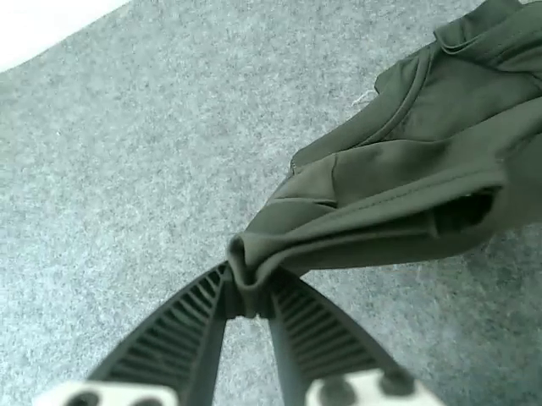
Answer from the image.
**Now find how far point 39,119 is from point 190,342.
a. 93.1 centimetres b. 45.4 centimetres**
b

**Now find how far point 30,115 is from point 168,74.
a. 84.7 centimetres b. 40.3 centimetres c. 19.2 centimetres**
c

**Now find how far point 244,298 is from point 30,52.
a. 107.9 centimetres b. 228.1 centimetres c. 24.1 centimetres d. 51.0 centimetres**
d

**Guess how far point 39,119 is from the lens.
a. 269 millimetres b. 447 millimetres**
b

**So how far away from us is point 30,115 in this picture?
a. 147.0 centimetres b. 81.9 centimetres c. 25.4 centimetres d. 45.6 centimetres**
d

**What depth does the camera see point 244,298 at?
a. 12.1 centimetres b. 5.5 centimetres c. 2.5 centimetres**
a

